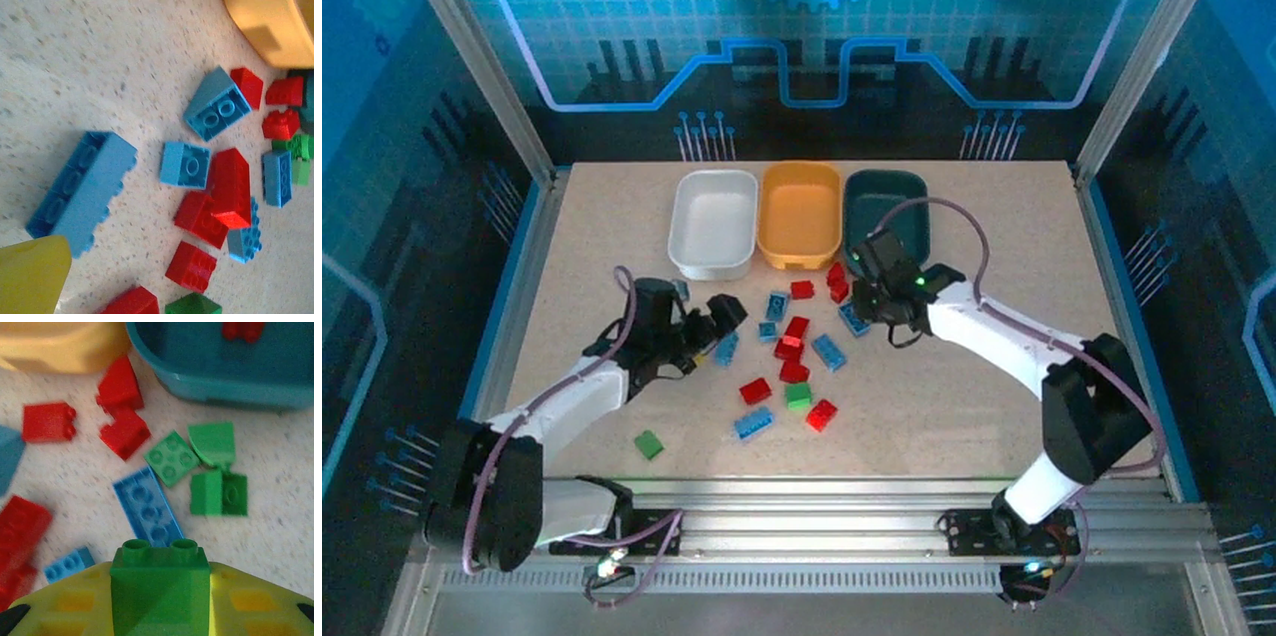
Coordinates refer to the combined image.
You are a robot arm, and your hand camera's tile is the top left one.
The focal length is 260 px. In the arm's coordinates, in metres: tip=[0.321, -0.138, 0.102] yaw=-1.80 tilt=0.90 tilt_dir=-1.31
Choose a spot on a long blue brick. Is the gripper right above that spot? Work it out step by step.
Long blue brick: pixel (79, 190)
Where the gripper would land: (109, 213)
Error right in the image ≈ -0.015 m
Error up in the image ≈ 0.016 m
Image right, in the arm's axes = (cos(yaw), sin(yaw)) = (cos(-1.80), sin(-1.80)) = (-0.227, -0.974)
Image up, in the arm's axes = (-sin(yaw), cos(yaw)) = (0.974, -0.227)
Move = error right × image right + error up × image up = -0.015 × (-0.227, -0.974) + 0.016 × (0.974, -0.227) = (0.019, 0.011) m
New position = tip + move = (0.321, -0.138) + (0.019, 0.011) = (0.340, -0.127) m
Length of the move = √(0.019² + 0.011²) = 0.022 m
Lined up (within 0.02 m)? 0.022 ≥ 0.02, so no
